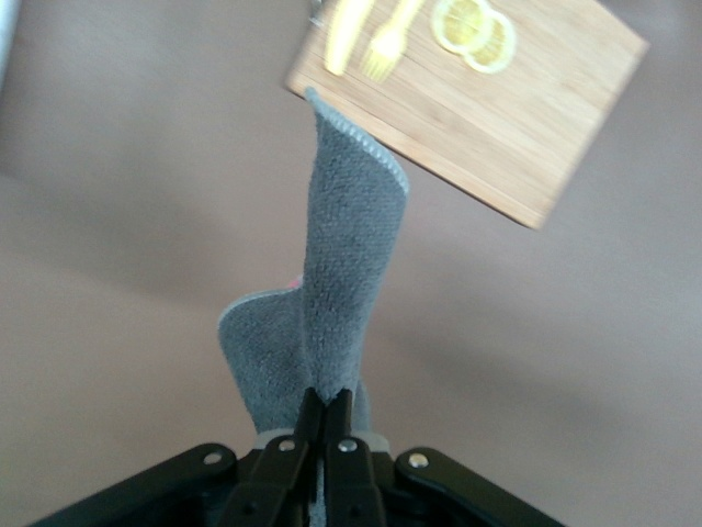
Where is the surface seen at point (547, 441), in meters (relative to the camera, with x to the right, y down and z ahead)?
(0.281, 0.252, 0.613)

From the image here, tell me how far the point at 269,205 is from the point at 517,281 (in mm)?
320

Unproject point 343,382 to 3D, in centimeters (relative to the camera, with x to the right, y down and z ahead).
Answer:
(-0.4, 4.1, 15.2)

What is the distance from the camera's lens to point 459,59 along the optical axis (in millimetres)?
444

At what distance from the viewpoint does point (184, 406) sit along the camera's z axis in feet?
1.660

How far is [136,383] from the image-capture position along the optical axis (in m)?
0.488

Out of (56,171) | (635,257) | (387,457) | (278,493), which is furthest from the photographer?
(635,257)

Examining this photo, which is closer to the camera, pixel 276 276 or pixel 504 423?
pixel 276 276

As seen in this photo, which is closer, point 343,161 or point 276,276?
point 343,161

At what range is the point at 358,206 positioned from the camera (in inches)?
5.23

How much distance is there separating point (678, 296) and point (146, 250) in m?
0.692

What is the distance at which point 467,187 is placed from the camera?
1.602 feet

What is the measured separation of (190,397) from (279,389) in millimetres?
397

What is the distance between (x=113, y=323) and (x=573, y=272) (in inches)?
21.98

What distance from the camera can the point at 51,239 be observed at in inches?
17.03

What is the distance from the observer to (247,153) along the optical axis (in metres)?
0.445

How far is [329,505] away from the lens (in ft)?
0.286

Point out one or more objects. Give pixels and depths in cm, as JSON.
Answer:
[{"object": "cloth", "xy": [335, 298], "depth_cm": 14.2}]
